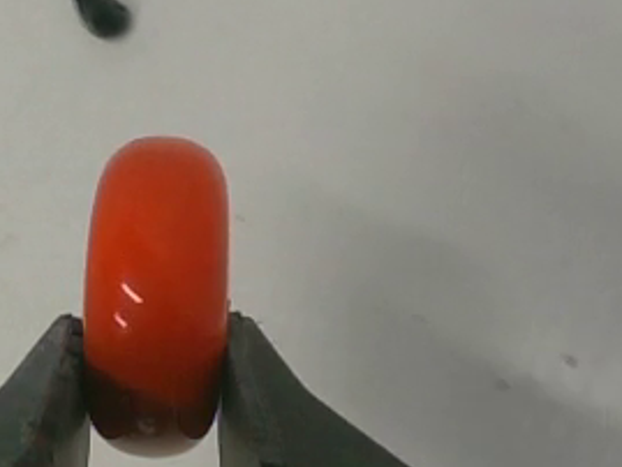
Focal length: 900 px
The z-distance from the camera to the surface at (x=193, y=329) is 118 mm.
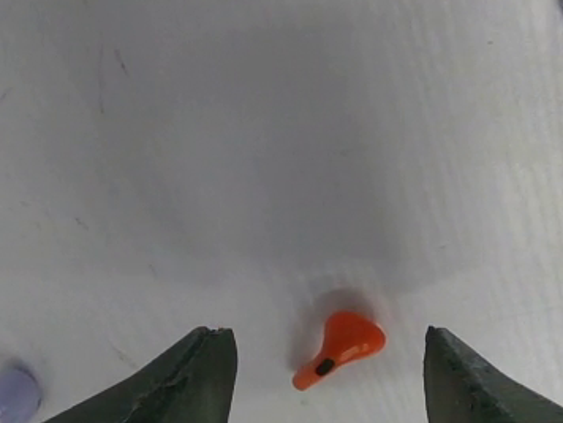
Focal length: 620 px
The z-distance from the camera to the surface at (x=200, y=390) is 115 mm.
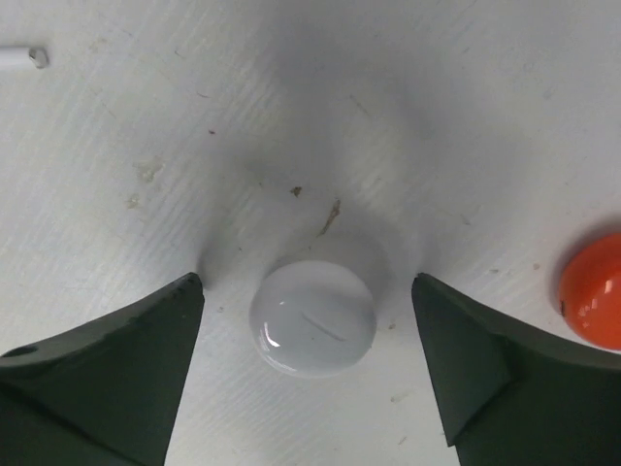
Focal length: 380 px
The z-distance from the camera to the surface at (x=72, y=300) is 155 mm.
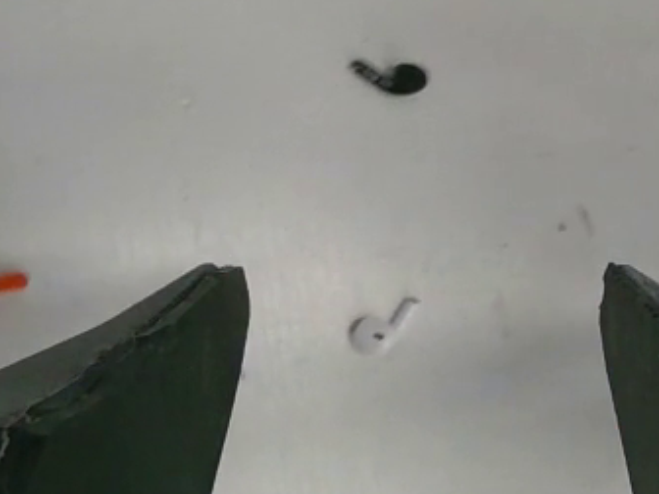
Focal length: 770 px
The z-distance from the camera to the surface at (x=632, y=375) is 121 mm.
